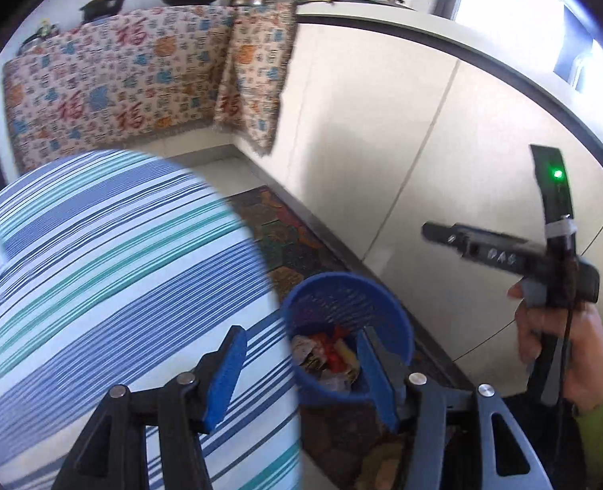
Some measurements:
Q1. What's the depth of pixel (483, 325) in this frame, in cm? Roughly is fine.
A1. 45 cm.

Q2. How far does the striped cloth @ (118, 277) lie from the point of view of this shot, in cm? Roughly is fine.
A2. 15 cm.

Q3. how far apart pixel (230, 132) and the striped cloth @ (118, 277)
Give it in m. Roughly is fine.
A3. 1.01 m.

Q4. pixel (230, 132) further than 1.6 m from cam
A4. No.

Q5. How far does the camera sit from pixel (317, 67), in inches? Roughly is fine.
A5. 23 in.

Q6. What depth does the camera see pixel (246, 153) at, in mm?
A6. 1066 mm.

